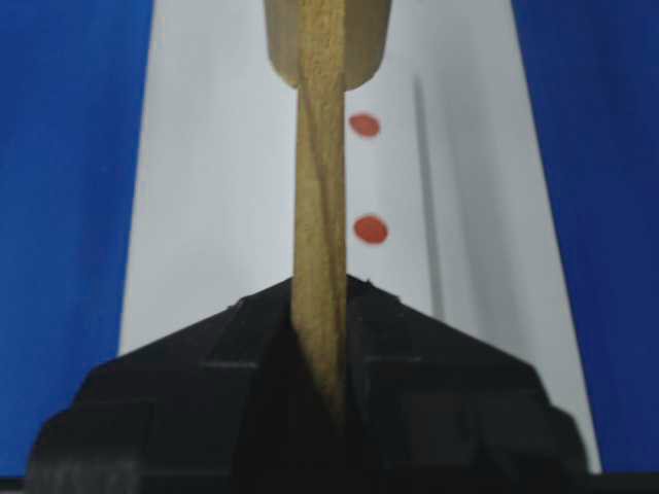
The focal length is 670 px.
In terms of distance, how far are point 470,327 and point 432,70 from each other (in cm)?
15.7

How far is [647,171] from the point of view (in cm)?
40.1

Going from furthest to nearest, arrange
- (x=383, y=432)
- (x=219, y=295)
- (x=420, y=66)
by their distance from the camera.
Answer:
(x=420, y=66) > (x=219, y=295) > (x=383, y=432)

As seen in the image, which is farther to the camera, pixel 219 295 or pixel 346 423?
pixel 219 295

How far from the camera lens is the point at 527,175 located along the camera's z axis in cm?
37.6

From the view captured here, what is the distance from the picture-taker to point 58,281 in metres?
0.30

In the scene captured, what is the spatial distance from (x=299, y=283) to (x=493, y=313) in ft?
0.76

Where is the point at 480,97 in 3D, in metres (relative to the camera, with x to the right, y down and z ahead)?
(0.091, -0.093, 0.391)

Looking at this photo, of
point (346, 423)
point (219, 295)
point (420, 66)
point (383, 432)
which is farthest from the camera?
point (420, 66)

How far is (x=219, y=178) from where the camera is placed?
33.1 cm

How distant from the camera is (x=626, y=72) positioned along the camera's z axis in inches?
17.04

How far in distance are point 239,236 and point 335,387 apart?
21.0cm

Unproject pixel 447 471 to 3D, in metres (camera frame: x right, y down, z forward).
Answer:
(0.012, 0.021, 0.064)

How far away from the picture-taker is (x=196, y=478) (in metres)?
0.06

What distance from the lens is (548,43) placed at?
16.79 inches

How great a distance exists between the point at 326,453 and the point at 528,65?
1.173ft

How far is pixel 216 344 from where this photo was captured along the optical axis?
0.303 ft

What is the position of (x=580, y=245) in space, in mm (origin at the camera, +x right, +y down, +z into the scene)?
(140, -6, 368)

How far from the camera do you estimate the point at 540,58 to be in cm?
41.9

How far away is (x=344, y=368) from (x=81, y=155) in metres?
0.25

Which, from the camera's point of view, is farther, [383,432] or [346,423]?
[346,423]

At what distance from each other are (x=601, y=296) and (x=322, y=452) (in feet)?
0.93

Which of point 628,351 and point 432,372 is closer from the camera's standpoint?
point 432,372
